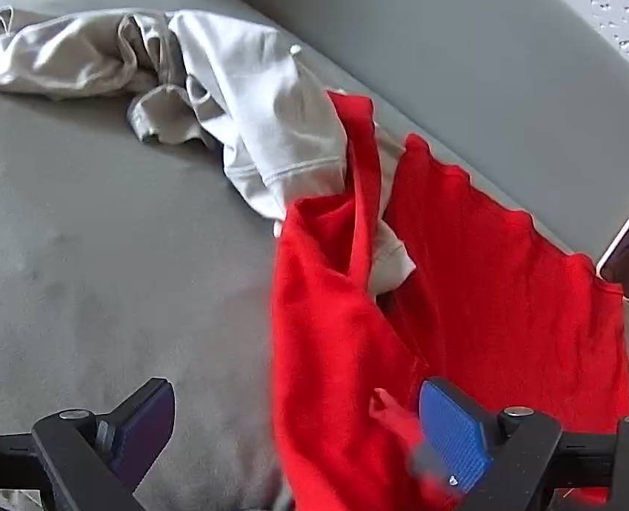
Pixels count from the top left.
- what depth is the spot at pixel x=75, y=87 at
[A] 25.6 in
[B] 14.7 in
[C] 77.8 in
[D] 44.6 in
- [B]
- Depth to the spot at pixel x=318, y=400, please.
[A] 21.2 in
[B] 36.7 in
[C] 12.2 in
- [C]
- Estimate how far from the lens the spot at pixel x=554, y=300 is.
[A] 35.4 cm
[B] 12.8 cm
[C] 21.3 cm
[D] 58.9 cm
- [D]
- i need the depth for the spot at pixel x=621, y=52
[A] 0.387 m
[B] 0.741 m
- [B]
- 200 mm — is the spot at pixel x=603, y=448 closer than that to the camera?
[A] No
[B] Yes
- [B]
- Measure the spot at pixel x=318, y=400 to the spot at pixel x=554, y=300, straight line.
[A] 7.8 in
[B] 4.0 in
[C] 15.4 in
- [C]
